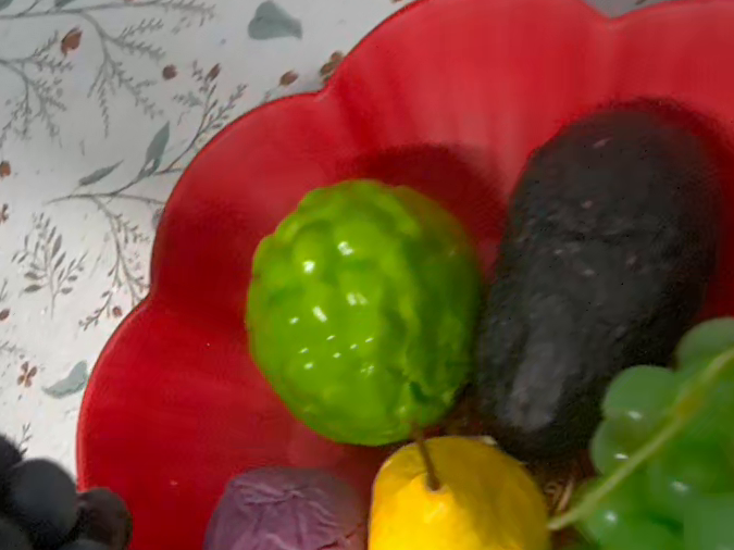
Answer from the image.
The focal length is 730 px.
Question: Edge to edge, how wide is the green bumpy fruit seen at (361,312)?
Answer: roughly 6.6 centimetres

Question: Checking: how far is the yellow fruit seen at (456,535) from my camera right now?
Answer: Somewhere near 18.4 centimetres.

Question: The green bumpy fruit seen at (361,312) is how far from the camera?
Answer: About 19.5 centimetres.

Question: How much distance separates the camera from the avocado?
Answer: The camera is 18.2 centimetres from the avocado.

